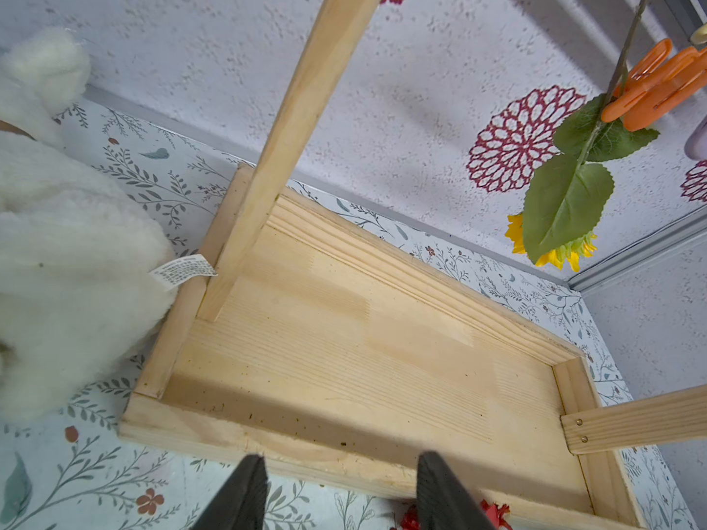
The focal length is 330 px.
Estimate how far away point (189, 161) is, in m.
0.361
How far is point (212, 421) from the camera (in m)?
0.203
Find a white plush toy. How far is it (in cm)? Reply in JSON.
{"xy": [5, 248], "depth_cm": 13.3}
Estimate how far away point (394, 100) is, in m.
0.415
